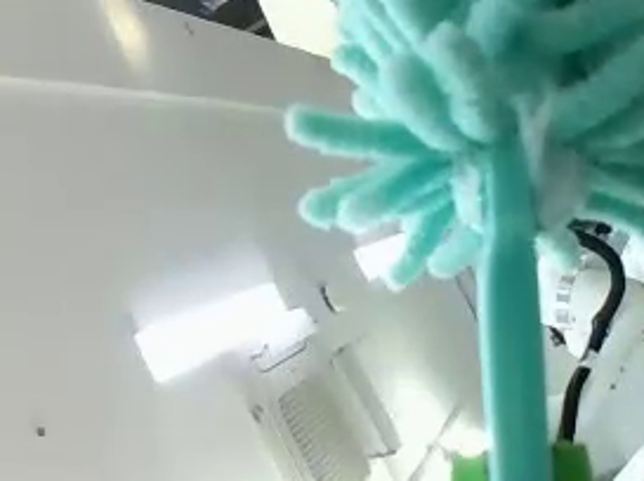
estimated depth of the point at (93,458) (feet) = 7.4
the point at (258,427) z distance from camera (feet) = 9.9
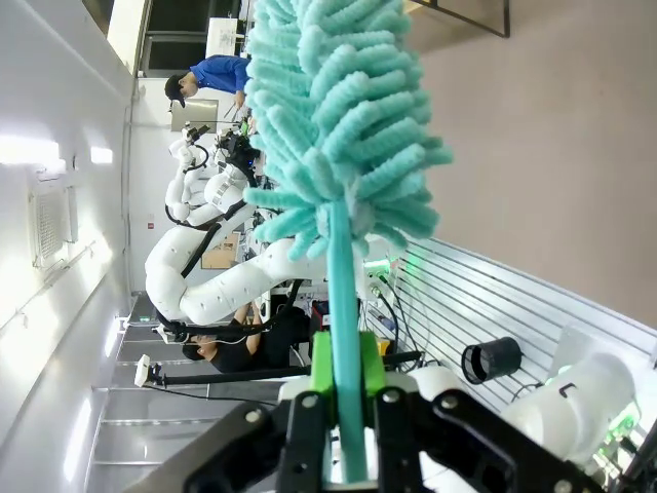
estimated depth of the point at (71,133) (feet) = 9.1
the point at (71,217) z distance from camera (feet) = 9.4
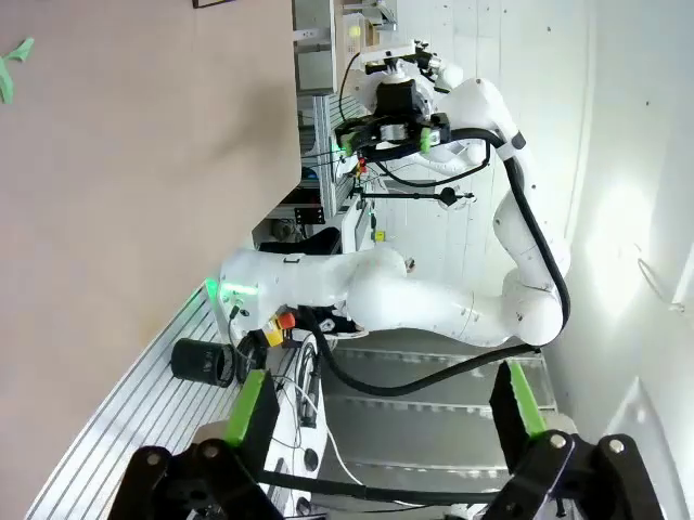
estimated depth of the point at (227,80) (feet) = 1.7
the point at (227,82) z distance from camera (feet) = 1.7
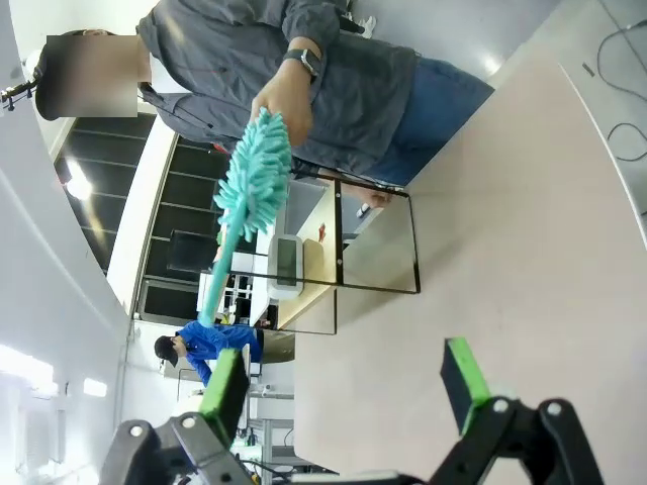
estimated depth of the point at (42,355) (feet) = 7.7
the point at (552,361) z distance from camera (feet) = 1.1
